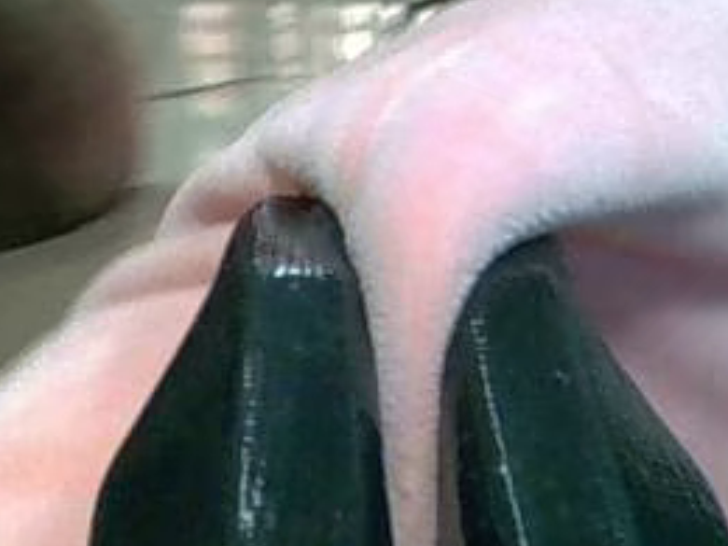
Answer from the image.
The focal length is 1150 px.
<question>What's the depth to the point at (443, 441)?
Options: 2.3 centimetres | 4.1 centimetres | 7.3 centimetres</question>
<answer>7.3 centimetres</answer>
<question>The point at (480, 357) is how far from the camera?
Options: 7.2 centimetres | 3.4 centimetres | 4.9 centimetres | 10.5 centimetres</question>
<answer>7.2 centimetres</answer>
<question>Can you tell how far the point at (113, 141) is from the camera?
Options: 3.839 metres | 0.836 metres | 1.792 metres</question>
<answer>0.836 metres</answer>
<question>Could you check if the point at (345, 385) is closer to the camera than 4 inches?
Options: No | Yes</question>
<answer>Yes</answer>
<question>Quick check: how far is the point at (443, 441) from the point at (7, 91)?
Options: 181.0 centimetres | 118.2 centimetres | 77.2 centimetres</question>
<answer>77.2 centimetres</answer>
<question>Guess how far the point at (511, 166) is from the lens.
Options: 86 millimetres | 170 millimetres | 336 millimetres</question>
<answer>86 millimetres</answer>
